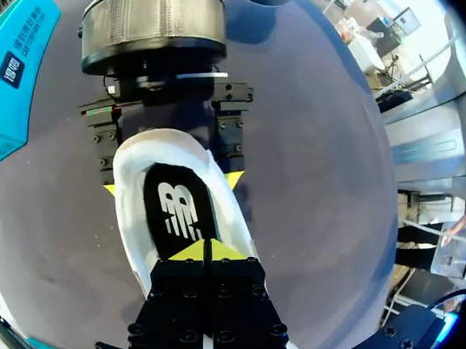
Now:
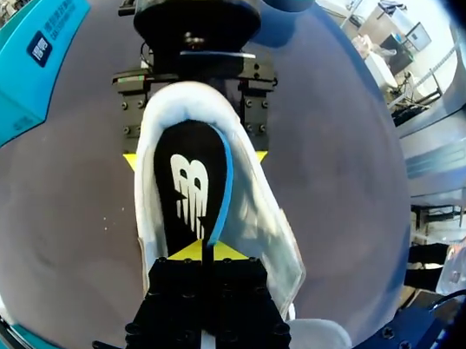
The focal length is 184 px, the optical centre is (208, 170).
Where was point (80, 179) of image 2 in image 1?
[68, 199]
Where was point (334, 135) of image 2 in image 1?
[316, 135]
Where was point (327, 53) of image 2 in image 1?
[310, 45]
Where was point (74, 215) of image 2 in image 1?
[67, 234]
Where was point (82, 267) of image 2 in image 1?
[83, 281]
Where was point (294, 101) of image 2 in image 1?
[274, 102]
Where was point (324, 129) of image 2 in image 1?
[306, 129]
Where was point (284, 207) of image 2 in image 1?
[265, 212]
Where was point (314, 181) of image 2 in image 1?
[295, 183]
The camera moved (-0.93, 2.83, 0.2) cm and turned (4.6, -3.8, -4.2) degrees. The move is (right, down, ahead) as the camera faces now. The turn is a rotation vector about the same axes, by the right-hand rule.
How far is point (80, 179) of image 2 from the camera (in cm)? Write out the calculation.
Match in image 1: (68, 199)
Lens distortion: too large to triangulate
Depth ≈ 18.5 cm
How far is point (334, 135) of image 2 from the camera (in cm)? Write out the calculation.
Match in image 1: (316, 135)
Lens distortion: too large to triangulate
Depth ≈ 20.9 cm
